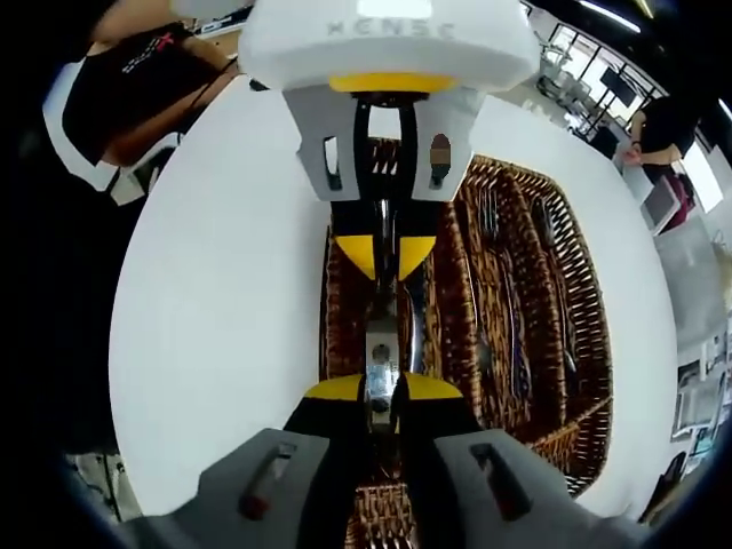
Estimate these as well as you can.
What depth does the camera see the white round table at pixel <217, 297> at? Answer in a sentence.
The depth of the white round table at pixel <217, 297> is 16.6 cm.
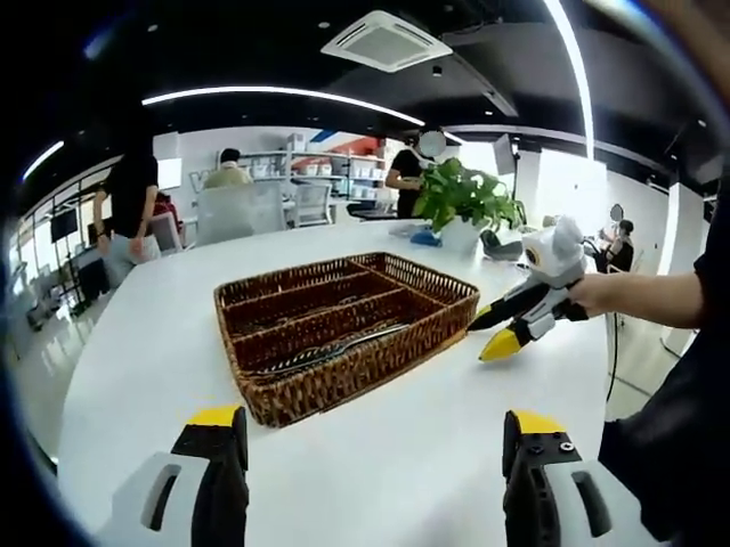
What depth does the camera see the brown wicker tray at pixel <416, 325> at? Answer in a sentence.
The depth of the brown wicker tray at pixel <416, 325> is 25.8 cm.
